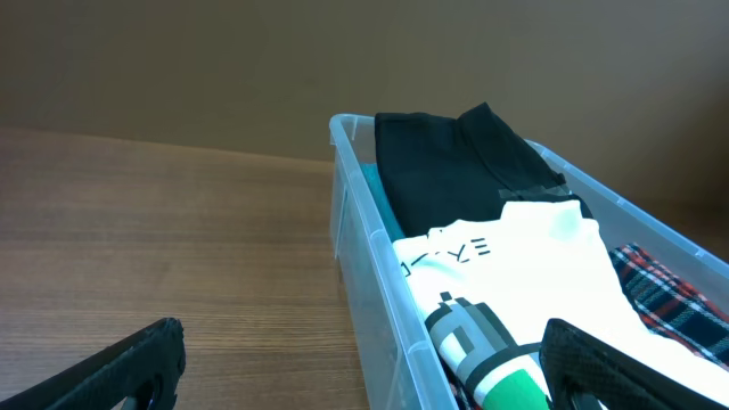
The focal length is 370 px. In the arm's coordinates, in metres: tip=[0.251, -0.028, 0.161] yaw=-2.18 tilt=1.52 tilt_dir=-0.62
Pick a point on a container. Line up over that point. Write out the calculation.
Container: at (411, 363)
Spot straight below the gripper: below the picture
Error right in the picture ≈ 0.030 m
Error up in the picture ≈ 0.034 m
Picture right, in the arm's axes = (cos(yaw), sin(yaw)) = (cos(-2.18), sin(-2.18)) = (-0.572, -0.820)
Picture up, in the arm's axes = (-sin(yaw), cos(yaw)) = (0.820, -0.572)
Move = error right * picture right + error up * picture up = 0.030 * (-0.572, -0.820) + 0.034 * (0.820, -0.572) = (0.011, -0.044) m
Goal = tip + move = (0.251, -0.028) + (0.011, -0.044) = (0.262, -0.072) m
Length of the move = sqrt(0.011^2 + (-0.044)^2) = 0.045 m
Lined up before the move (within 0.02 m)? 0.045 >= 0.02, so no
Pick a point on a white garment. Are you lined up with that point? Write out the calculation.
White garment: at (540, 275)
Spot straight below the gripper: below the picture
Error right in the picture ≈ 0.126 m
Error up in the picture ≈ 0.121 m
Picture right, in the arm's axes = (cos(yaw), sin(yaw)) = (cos(-2.18), sin(-2.18)) = (-0.572, -0.820)
Picture up, in the arm's axes = (-sin(yaw), cos(yaw)) = (0.820, -0.572)
Move = error right * picture right + error up * picture up = 0.126 * (-0.572, -0.820) + 0.121 * (0.820, -0.572) = (0.027, -0.173) m
Goal = tip + move = (0.251, -0.028) + (0.027, -0.173) = (0.278, -0.201) m
Length of the move = sqrt(0.027^2 + (-0.173)^2) = 0.175 m
Lined up (within 0.02 m)? 0.175 >= 0.02, so no
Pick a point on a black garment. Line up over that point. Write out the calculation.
Black garment: at (453, 163)
Spot straight below the gripper: below the picture
Error right in the picture ≈ 0.098 m
Error up in the picture ≈ 0.276 m
Picture right, in the arm's axes = (cos(yaw), sin(yaw)) = (cos(-2.18), sin(-2.18)) = (-0.572, -0.820)
Picture up, in the arm's axes = (-sin(yaw), cos(yaw)) = (0.820, -0.572)
Move = error right * picture right + error up * picture up = 0.098 * (-0.572, -0.820) + 0.276 * (0.820, -0.572) = (0.170, -0.238) m
Goal = tip + move = (0.251, -0.028) + (0.170, -0.238) = (0.421, -0.266) m
Length of the move = sqrt(0.170^2 + (-0.238)^2) = 0.292 m
Lined up before the move (within 0.02 m)? 0.292 >= 0.02, so no
